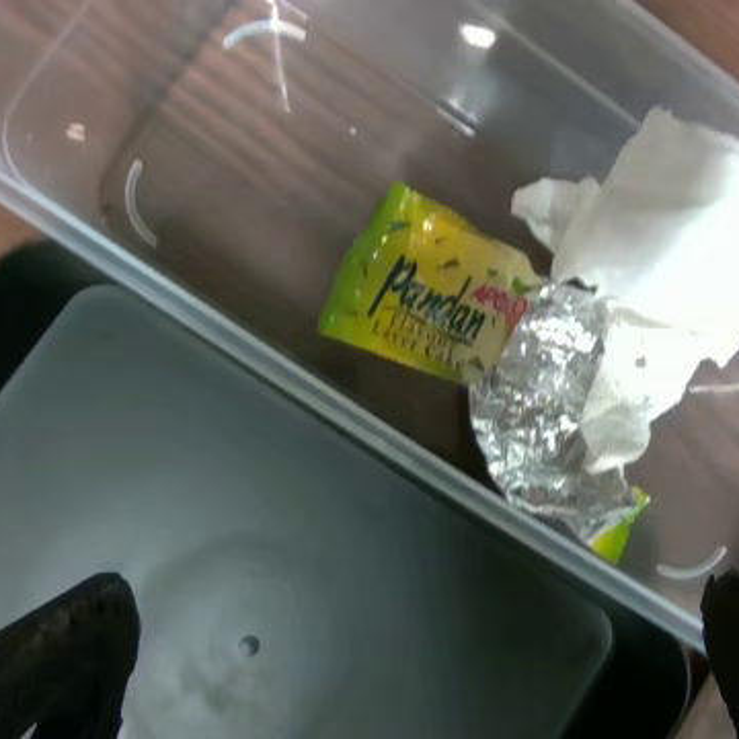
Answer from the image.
Is the gripper currently to the right of the white napkin at (x=668, y=237), so that it must move left?

nope

How much approach distance remains between the fingertips and the white napkin at (x=668, y=237)?

5 inches forward.

